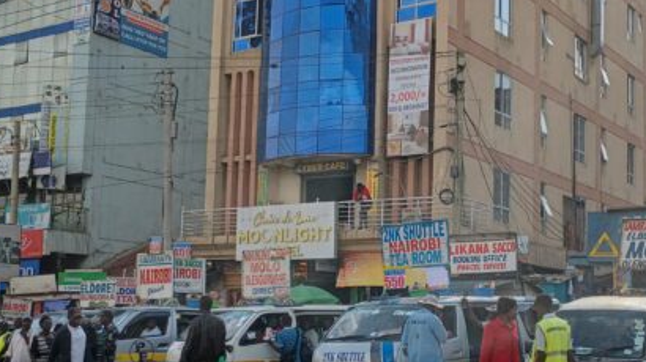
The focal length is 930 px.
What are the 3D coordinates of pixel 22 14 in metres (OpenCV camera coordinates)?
(-13.50, -7.47, 43.48)

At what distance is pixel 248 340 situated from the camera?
15457 millimetres

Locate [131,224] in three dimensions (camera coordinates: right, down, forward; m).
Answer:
(-8.78, 2.02, 43.40)

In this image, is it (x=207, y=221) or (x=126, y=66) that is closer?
(x=207, y=221)

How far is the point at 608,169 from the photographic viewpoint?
40429 millimetres

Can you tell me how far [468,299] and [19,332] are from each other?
8732 millimetres

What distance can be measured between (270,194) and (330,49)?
5893mm

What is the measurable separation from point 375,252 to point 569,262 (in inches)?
245

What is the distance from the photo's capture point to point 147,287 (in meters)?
23.7

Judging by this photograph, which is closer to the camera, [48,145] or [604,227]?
[604,227]

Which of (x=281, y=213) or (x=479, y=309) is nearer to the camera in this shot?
(x=479, y=309)

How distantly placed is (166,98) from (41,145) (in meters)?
13.8

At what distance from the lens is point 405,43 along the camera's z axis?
30547 millimetres

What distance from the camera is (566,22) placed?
3732 cm

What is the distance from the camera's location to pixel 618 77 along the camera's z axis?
136ft

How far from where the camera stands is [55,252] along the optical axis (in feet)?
130

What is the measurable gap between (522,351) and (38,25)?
36.0m

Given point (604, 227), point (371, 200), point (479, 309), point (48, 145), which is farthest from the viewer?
point (48, 145)

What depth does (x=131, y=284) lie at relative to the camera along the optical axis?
27.6m

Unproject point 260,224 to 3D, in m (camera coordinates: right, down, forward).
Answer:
(-2.08, 1.47, 31.45)

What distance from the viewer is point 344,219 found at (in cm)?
3076

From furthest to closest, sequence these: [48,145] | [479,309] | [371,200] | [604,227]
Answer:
1. [48,145]
2. [371,200]
3. [604,227]
4. [479,309]

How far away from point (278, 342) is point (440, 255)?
17.2 ft
